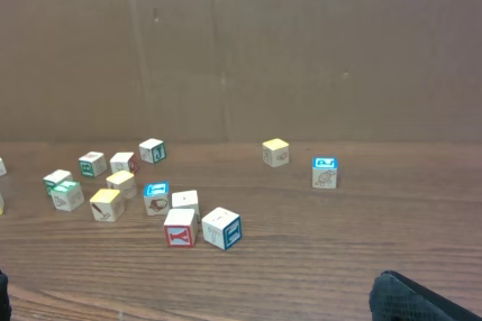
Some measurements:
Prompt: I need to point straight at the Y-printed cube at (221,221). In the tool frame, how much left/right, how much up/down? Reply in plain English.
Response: In the tool frame, pointing the fingers straight at the Y-printed cube at (221,221) calls for a shift of 23 millimeters right and 153 millimeters down.

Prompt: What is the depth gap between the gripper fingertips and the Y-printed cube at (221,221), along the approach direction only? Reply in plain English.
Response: Along the tool axis, the Y-printed cube at (221,221) sits beyond the tool tip by 249 millimeters.

